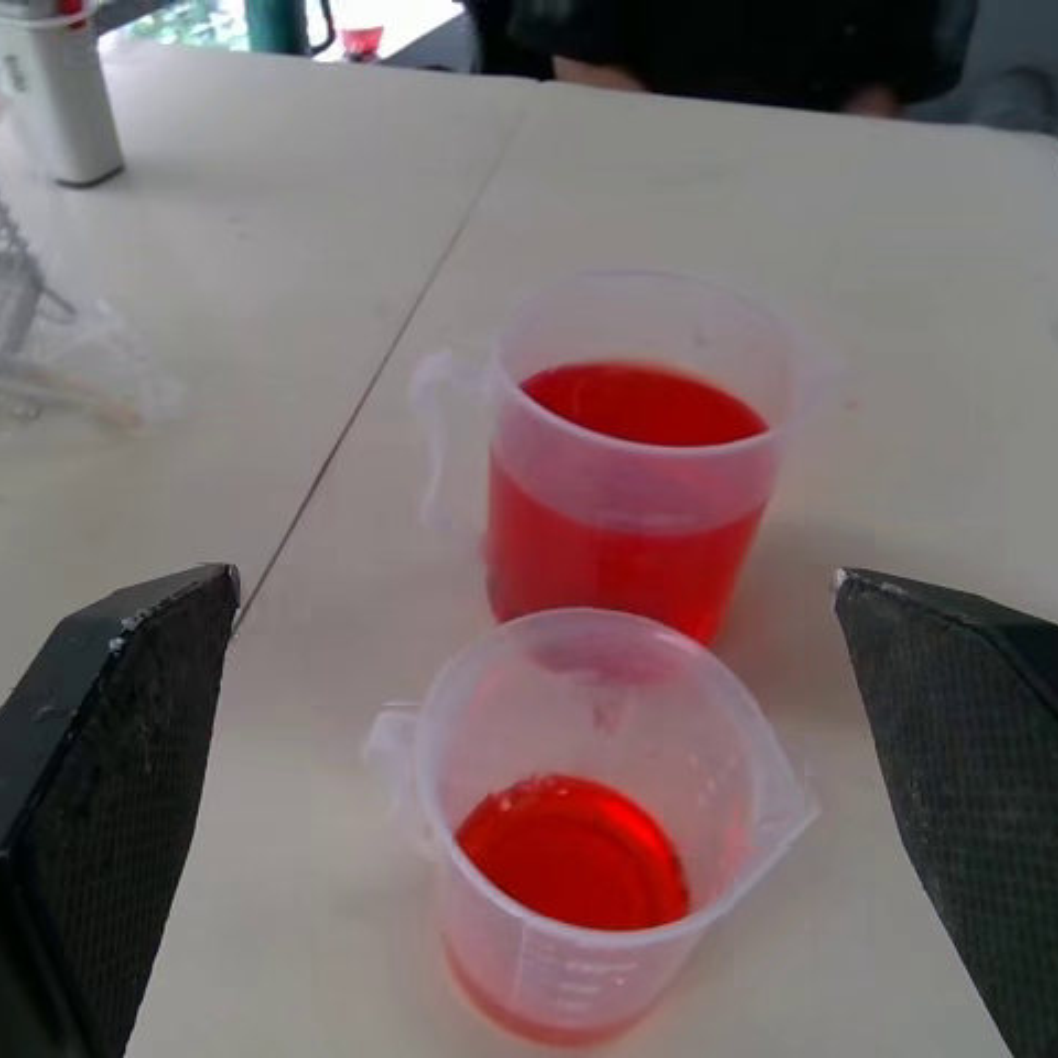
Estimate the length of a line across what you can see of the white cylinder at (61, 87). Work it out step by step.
True size ≈ 5.4 cm
Opposite edges: (14, 97), (105, 78)
Size in pixels = √((105 − 14)² + (97 − 78)²) = 93 px
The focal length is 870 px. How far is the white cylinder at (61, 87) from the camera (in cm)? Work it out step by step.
Distance = focal length × true size / size in pixels = 870 × 5.4 / 93 = 50.5 cm
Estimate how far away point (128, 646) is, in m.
0.07
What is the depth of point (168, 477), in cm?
35.3
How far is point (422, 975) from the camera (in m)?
0.23
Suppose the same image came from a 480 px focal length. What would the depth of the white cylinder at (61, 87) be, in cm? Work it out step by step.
Distance = focal length × true size / size in pixels = 480 × 5.4 / 93 = 27.9 cm
